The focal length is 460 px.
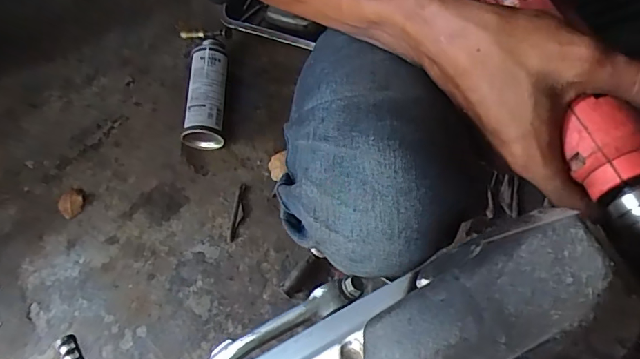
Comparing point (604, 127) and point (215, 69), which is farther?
point (215, 69)

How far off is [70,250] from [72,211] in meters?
0.062

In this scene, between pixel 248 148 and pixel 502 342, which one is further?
pixel 248 148

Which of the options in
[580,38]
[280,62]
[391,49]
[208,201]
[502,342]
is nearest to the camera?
[502,342]

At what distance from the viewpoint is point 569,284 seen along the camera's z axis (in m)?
0.175

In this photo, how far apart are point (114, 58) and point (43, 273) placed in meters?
0.397

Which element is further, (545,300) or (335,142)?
(335,142)

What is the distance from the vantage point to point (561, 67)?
243 millimetres

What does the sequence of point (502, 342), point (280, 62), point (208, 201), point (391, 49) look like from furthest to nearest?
point (280, 62)
point (208, 201)
point (391, 49)
point (502, 342)

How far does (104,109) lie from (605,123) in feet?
2.520

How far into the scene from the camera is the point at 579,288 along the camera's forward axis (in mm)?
172

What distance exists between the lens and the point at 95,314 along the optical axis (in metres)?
0.668

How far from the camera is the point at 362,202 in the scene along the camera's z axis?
0.824 feet

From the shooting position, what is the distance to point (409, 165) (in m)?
0.244

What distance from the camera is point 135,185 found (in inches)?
29.38

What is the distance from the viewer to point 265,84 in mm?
780

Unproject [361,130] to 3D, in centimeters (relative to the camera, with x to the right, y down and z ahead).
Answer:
(2.3, -2.7, 25.7)

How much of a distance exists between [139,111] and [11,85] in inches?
8.60

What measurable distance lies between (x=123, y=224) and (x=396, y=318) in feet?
2.045

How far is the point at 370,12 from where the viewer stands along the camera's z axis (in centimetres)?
30.5

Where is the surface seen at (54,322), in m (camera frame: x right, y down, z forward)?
(-0.390, 0.211, 0.675)

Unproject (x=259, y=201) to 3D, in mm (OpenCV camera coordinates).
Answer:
(-93, 34, 714)

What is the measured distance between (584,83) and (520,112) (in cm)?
3.5
